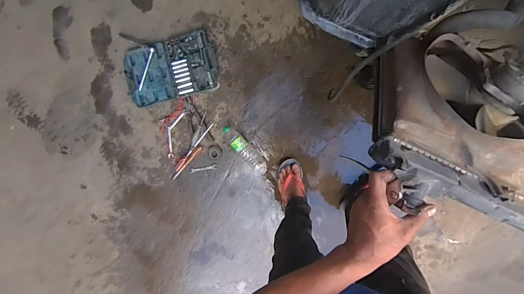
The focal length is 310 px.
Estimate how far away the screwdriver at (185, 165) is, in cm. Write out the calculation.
Opposite edges: (201, 146), (171, 177)
Physical size parallel to the image plane ≈ 19.1 cm
Size in the image = √((201 - 171)² + (177 - 146)²) = 43 px
Distance from the camera = focal length × physical size / size in the image = 310 × 19.1 / 43 = 137.7 cm
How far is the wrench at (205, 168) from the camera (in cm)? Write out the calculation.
Opposite edges: (189, 171), (217, 166)
Physical size parallel to the image plane ≈ 12.5 cm
Size in the image = √((217 - 189)² + (171 - 166)²) = 28 px
Distance from the camera = focal length × physical size / size in the image = 310 × 12.5 / 28 = 138.4 cm
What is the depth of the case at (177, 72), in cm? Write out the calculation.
Opposite edges: (125, 78), (216, 55)
Physical size parallel to the image plane ≈ 39.7 cm
Size in the image = √((216 - 125)² + (78 - 55)²) = 94 px
Distance from the camera = focal length × physical size / size in the image = 310 × 39.7 / 94 = 130.9 cm
